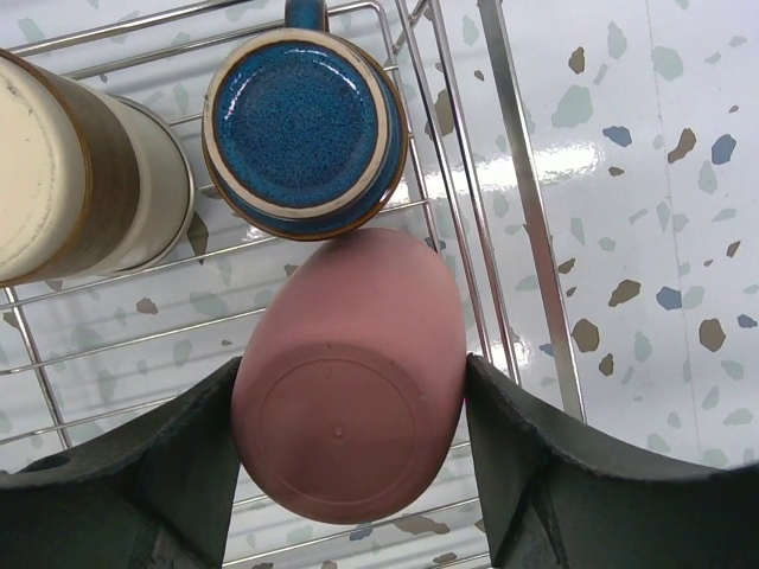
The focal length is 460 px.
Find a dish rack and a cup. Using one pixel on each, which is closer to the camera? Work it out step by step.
Dish rack: at (412, 198), depth ≈ 23.4 cm
Cup: at (306, 130), depth ≈ 12.5 cm
Comparison: 12.5 < 23.4
Answer: cup
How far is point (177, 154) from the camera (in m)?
0.193
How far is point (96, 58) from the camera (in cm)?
21.9
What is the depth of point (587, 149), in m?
0.235
